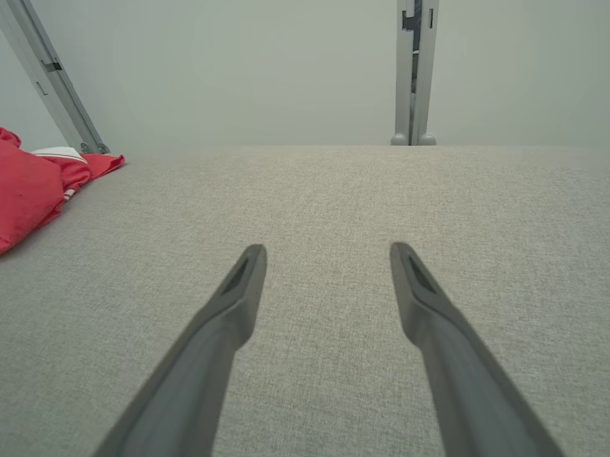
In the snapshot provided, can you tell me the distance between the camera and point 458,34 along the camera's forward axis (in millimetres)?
636

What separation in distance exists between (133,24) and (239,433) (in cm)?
99.5

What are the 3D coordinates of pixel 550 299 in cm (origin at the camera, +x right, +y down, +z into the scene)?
(17.1, 5.0, 20.8)

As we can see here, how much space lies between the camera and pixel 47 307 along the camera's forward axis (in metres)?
0.281

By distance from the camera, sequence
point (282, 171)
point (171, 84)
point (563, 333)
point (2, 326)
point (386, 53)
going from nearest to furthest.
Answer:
1. point (563, 333)
2. point (2, 326)
3. point (282, 171)
4. point (386, 53)
5. point (171, 84)

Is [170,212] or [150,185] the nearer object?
[170,212]

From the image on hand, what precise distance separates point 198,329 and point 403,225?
0.242 meters

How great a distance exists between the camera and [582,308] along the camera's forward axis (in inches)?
7.86

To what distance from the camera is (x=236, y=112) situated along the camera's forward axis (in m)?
0.890

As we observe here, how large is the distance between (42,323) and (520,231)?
41.9 centimetres

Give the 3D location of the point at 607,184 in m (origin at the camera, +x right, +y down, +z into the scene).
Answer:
(0.314, -0.046, 0.304)

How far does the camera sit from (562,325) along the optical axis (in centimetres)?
19.3

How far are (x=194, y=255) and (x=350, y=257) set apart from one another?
0.146m

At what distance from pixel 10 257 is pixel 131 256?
16.3 cm

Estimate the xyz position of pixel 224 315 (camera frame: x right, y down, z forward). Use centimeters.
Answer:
(-2.0, 2.2, 8.0)

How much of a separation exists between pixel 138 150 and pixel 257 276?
1.154 m

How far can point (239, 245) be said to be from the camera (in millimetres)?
298

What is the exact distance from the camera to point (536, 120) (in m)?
0.682

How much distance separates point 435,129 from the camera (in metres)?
0.770

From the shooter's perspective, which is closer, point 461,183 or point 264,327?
point 264,327

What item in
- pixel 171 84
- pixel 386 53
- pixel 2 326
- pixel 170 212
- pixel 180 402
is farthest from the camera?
pixel 171 84

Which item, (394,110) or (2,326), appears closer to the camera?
(2,326)

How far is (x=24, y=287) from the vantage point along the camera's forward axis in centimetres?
30.7
